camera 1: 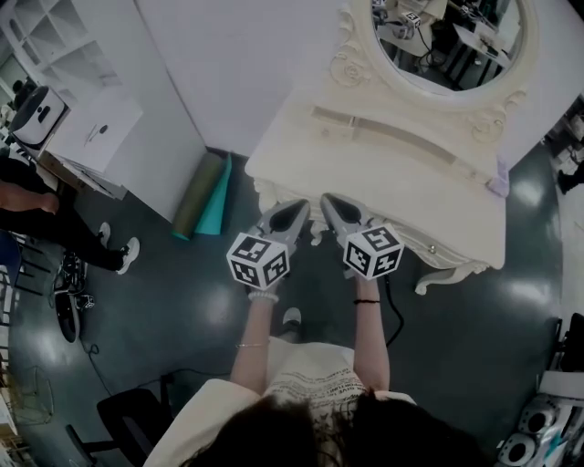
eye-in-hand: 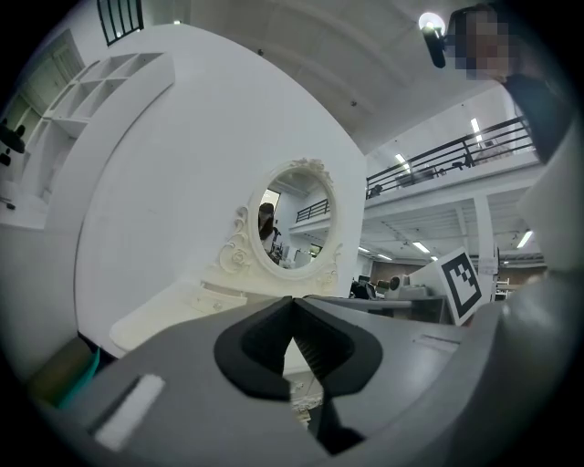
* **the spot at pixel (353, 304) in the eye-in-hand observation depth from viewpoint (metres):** 0.108
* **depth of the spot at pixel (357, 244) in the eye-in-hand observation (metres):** 0.956
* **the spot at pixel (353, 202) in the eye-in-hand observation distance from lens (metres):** 0.977
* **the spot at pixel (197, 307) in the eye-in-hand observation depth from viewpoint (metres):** 0.354
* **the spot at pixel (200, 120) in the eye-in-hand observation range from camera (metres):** 0.583
